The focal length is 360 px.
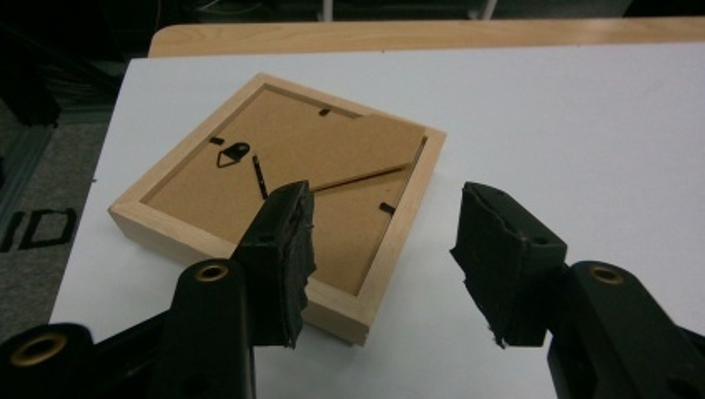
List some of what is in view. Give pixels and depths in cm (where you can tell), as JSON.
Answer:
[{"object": "small black hanger", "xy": [231, 155]}, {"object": "white tabletop", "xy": [564, 117], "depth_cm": 27.3}]

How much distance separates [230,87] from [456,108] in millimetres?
167

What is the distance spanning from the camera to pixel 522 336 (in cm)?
8.0

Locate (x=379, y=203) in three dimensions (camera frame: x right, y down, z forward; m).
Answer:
(0.013, 0.002, 0.170)

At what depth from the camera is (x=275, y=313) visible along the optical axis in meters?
0.076

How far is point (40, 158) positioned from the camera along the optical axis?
1003 mm

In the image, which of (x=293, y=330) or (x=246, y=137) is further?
(x=246, y=137)

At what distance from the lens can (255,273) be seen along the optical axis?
7.4 centimetres

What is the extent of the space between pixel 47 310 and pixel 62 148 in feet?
1.694

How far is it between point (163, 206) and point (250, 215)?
0.126 ft

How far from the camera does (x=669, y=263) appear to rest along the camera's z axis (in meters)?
0.195

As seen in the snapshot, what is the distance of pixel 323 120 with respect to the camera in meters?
0.206

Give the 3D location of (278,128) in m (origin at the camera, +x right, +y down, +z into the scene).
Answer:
(-0.041, -0.039, 0.199)

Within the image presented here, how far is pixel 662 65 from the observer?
34.2 cm

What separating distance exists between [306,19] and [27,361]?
1.787m

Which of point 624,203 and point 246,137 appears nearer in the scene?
point 246,137

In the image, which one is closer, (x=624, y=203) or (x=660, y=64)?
(x=624, y=203)

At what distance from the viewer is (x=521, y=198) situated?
0.710ft
